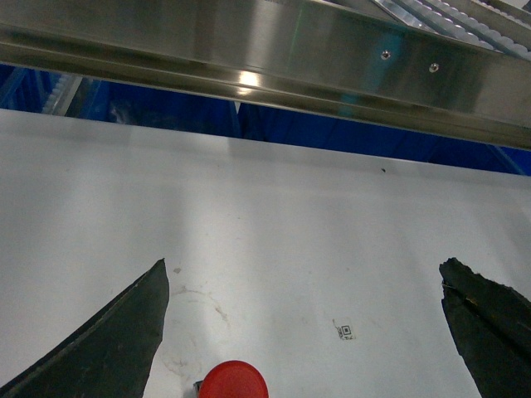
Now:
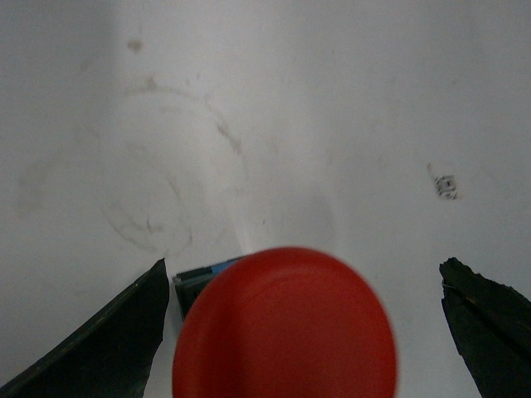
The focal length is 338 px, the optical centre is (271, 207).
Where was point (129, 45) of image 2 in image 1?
[174, 270]
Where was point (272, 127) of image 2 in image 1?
[243, 305]
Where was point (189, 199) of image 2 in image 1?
[200, 347]
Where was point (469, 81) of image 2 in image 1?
[357, 267]
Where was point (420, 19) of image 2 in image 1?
[325, 236]
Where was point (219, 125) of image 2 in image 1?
[216, 307]
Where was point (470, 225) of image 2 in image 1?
[362, 354]
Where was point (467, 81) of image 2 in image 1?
[356, 267]
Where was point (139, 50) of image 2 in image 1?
[179, 273]
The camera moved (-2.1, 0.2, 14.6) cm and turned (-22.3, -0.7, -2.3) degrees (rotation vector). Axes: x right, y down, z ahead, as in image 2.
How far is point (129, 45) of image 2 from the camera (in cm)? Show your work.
In image 1: (174, 270)
Lens distortion: small
Without the rotation = (174, 270) rotated by (22.3, 0.7, 2.3) degrees = (178, 133)
Parallax in y = 133 - 45 = 88 px
Pixels from centre = 133 - 207 = -74 px
Depth = (focal length × move down - pixels from centre × move ahead) / parallax = (338 × 0.2 - (-74) × 14.6) / 88 = (67.6 - (-1080.4)) / 88 = 1148 / 88 = 13.0 cm
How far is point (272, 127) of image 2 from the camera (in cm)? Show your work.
In image 1: (243, 305)
Lens distortion: small
Without the rotation = (243, 305) rotated by (22.3, 0.7, 2.3) degrees = (247, 170)
Parallax in y = 170 - 127 = 43 px
Pixels from centre = 170 - 207 = -37 px
Depth = (focal length × move down - pixels from centre × move ahead) / parallax = (338 × 0.2 - (-37) × 14.6) / 43 = (67.6 - (-540.2)) / 43 = 607.8 / 43 = 14.1 cm
